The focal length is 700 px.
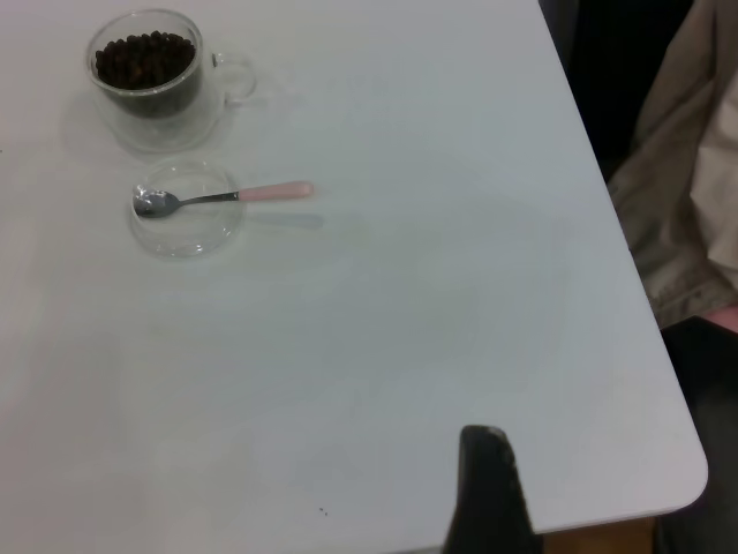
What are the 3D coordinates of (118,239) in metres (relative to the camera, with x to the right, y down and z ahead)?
(-0.183, -0.033, 0.528)

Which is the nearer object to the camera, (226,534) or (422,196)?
(226,534)

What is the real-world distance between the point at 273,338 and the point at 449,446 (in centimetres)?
14.1

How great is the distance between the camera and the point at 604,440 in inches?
18.25

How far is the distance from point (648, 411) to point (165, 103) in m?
0.412

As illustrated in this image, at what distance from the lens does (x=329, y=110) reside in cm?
58.7

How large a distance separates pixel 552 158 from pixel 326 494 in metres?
0.316

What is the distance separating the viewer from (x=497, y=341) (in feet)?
1.623

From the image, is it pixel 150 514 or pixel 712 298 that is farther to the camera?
pixel 712 298

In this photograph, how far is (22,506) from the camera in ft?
1.453

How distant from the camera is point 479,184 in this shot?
555 millimetres

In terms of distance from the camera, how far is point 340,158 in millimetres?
565

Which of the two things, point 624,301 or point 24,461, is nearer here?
point 24,461

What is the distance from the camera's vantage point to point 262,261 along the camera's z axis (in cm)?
52.2

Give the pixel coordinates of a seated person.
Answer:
(692,173)

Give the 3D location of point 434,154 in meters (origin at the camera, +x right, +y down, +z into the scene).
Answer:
(0.057, -0.105, 0.567)

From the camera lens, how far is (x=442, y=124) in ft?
1.907

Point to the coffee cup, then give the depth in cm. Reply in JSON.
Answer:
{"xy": [148, 75], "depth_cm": 54.0}

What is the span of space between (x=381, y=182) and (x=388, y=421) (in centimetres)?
19.3
